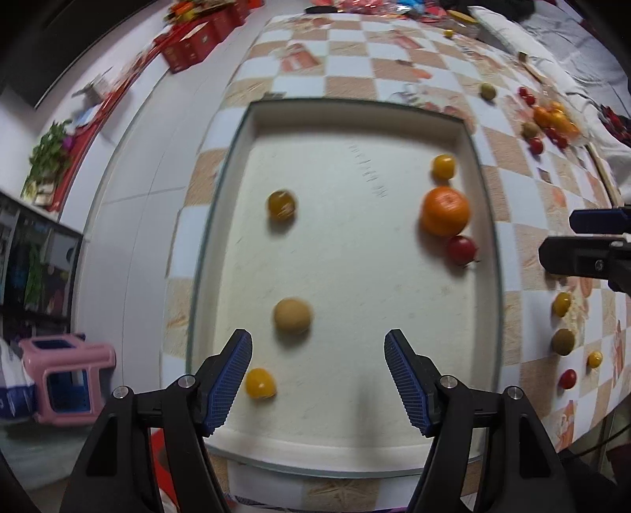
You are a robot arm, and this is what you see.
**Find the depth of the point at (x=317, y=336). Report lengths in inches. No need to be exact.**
7 inches

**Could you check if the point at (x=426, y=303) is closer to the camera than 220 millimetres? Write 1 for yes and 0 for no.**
1

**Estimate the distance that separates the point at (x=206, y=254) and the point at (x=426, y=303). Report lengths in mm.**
162 millimetres

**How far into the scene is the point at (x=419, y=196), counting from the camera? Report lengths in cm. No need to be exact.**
19 centimetres

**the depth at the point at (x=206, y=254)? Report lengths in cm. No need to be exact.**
16 centimetres

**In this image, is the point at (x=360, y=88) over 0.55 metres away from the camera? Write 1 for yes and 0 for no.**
0

